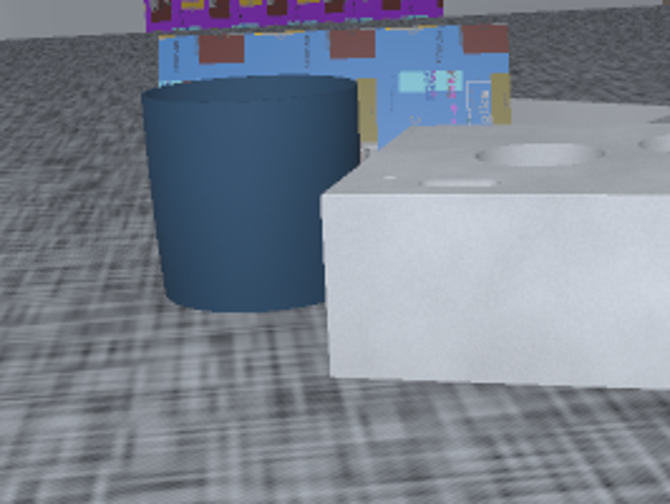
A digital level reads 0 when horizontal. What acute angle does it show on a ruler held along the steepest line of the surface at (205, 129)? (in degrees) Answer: 90 degrees
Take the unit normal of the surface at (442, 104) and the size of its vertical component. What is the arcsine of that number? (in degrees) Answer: 23 degrees
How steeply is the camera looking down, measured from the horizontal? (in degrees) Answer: 14 degrees
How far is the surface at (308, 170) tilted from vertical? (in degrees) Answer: 1 degree
